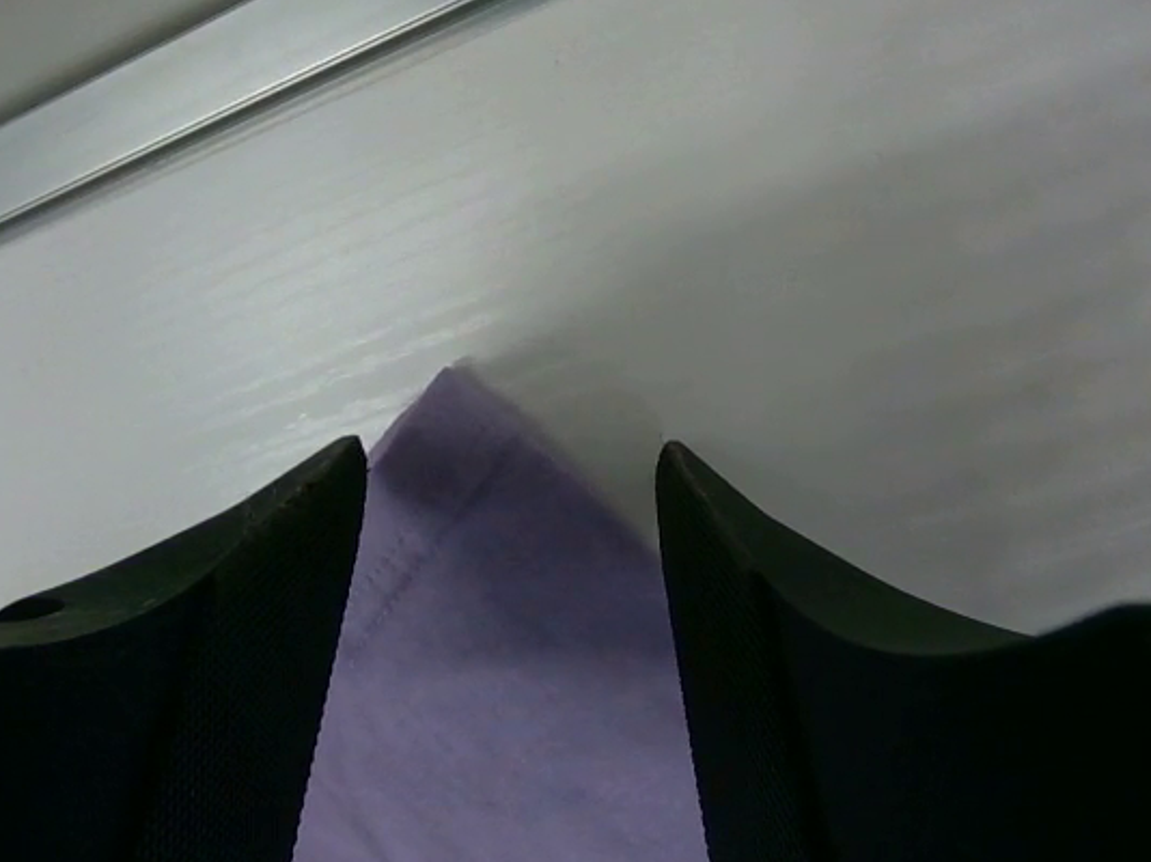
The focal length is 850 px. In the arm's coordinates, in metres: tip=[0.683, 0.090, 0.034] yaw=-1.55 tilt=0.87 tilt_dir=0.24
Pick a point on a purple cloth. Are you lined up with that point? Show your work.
Purple cloth: at (505, 735)
Going straight down, the gripper lands at: (520, 453)
Offset right in the image ≈ -0.003 m
Offset up in the image ≈ -0.055 m
Image right, in the arm's axes = (cos(yaw), sin(yaw)) = (cos(-1.55), sin(-1.55)) = (0.021, -1.000)
Image up, in the arm's axes = (-sin(yaw), cos(yaw)) = (1.000, 0.021)
Move = offset right × image right + offset up × image up = -0.003 × (0.021, -1.000) + (-0.055) × (1.000, 0.021) = (-0.055, 0.002) m
Target = tip + move = (0.683, 0.090) + (-0.055, 0.002) = (0.628, 0.092) m
Length of the move = √((-0.055)² + 0.002²) = 0.055 m
Lined up (within 0.02 m)? 0.055 ≥ 0.02, so no
